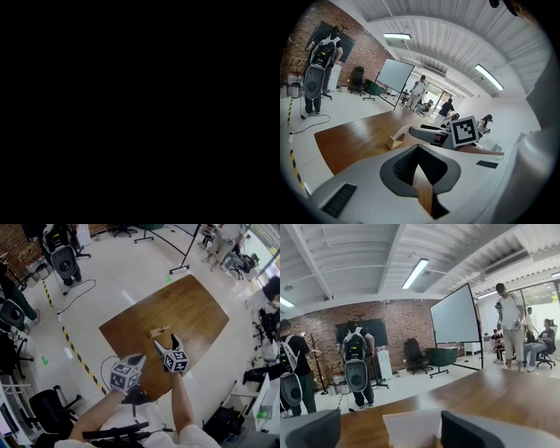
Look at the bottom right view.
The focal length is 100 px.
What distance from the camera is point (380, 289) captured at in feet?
10.255

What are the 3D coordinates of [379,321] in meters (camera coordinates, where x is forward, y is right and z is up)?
(2.510, -0.995, 0.402)

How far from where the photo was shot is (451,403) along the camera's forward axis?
0.356 m

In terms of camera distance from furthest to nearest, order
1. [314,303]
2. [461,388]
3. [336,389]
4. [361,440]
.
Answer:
[314,303]
[336,389]
[461,388]
[361,440]

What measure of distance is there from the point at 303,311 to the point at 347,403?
317.5 cm

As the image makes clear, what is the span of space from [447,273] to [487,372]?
3.225 meters

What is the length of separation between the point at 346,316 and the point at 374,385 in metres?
2.250

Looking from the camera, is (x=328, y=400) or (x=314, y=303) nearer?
(x=328, y=400)

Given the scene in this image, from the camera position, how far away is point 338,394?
1.808m

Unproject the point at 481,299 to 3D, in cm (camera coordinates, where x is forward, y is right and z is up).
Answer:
(526.2, 308.8, 187.7)

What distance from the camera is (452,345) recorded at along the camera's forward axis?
448.8 cm

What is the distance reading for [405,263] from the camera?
258.5 cm

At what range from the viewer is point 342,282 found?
2332 millimetres

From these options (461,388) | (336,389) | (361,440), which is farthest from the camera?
(336,389)

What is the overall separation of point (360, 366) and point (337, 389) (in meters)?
1.474

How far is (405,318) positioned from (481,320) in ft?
13.093

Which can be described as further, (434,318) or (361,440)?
(434,318)

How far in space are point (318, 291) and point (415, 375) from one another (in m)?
3.783

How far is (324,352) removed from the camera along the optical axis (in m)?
2.227

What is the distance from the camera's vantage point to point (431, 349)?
3.416 metres

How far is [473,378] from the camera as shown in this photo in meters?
0.566

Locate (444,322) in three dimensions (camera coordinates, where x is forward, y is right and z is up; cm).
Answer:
(229.4, 50.8, 28.6)
